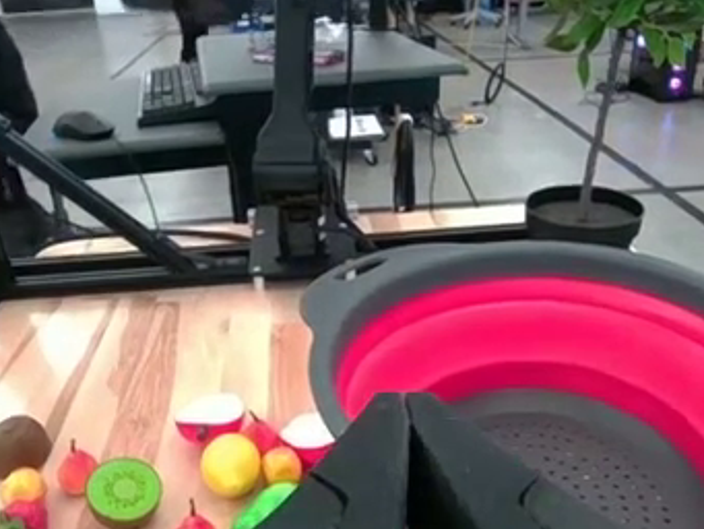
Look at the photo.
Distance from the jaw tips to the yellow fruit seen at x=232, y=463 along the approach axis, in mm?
~314 millimeters.
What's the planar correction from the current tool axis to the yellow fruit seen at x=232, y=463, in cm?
Left 9.0 centimeters / down 21.8 centimeters.
